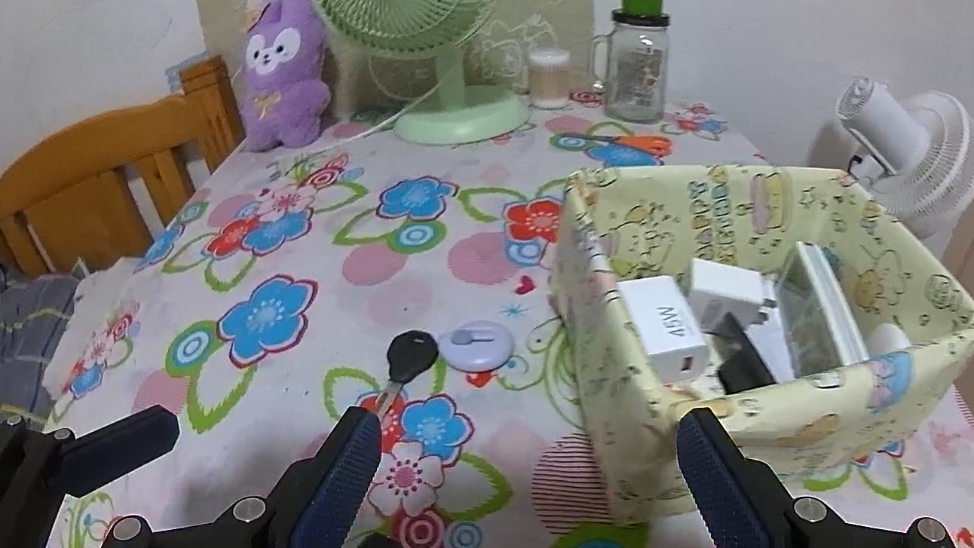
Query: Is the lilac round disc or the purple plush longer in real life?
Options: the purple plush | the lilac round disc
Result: the purple plush
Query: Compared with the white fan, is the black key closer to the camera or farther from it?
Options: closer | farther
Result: closer
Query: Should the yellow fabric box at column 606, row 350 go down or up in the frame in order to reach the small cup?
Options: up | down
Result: up
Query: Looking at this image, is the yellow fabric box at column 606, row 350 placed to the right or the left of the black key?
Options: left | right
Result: right
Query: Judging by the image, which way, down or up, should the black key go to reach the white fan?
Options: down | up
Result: up
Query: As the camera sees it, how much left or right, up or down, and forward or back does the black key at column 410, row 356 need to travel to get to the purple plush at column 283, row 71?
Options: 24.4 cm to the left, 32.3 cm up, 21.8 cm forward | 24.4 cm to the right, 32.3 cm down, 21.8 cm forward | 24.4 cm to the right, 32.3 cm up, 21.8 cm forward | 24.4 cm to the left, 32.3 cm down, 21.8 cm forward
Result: 24.4 cm to the left, 32.3 cm up, 21.8 cm forward
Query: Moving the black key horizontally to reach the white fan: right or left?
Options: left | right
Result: right
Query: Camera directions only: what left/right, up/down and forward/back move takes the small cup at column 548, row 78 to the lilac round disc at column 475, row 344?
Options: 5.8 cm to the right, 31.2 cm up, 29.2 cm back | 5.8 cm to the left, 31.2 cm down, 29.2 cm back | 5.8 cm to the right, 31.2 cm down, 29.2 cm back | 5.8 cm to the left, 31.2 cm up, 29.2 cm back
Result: 5.8 cm to the left, 31.2 cm down, 29.2 cm back
